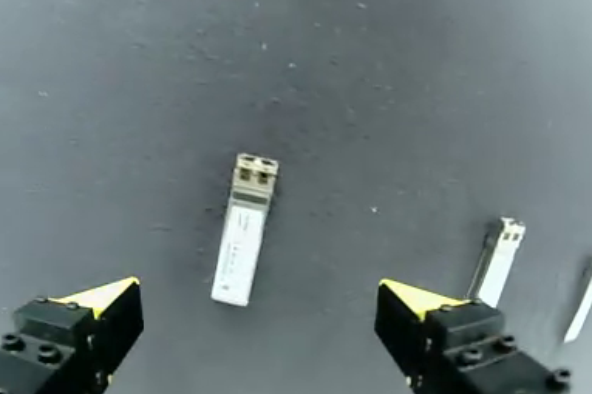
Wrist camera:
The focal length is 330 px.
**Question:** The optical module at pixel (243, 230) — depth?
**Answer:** 11.4 cm or so.

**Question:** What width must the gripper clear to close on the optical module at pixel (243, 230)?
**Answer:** I'd estimate 1.4 cm.

